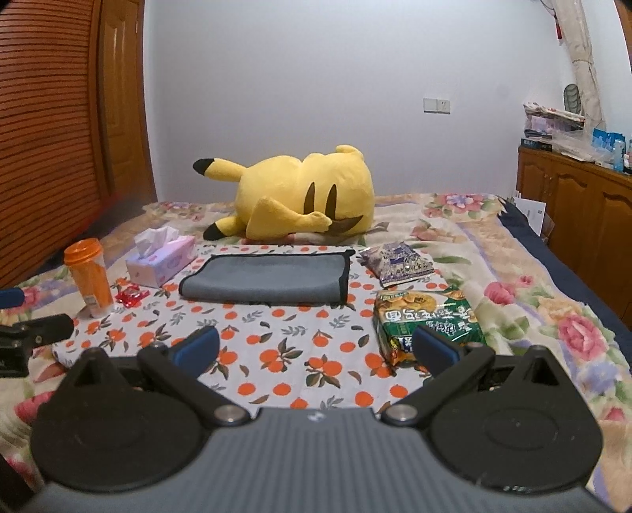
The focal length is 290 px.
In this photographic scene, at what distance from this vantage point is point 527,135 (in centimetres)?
139.1

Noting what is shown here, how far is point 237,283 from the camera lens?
1.659 ft

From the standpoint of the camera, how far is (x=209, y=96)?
1.644 m

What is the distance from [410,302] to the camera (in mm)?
391

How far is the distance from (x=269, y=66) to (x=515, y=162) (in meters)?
1.712

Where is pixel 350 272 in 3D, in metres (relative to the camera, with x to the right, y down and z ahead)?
(0.065, 0.026, 0.571)

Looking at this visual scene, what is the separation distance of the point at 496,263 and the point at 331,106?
1416mm

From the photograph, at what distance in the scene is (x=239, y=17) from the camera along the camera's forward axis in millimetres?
1376

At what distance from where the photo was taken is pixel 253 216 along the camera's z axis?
0.708m

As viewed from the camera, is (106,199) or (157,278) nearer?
(157,278)

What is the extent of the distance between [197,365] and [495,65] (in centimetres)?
211.5

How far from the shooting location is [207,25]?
1.408 m

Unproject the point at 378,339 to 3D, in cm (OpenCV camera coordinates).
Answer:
(8.3, 10.9, 38.3)

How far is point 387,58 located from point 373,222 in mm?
1257

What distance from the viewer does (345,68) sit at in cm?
148.6

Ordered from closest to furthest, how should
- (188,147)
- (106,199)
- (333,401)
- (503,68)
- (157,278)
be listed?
1. (333,401)
2. (157,278)
3. (106,199)
4. (503,68)
5. (188,147)

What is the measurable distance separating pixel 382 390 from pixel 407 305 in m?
0.129

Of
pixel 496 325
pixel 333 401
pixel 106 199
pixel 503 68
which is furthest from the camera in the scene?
pixel 503 68

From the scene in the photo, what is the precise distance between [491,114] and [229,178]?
5.433ft

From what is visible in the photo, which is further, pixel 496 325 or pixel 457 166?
pixel 457 166

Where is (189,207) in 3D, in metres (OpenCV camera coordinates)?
(-0.522, -0.211, 1.102)

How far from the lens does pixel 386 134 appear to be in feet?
5.350

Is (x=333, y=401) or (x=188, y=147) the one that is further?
(x=188, y=147)
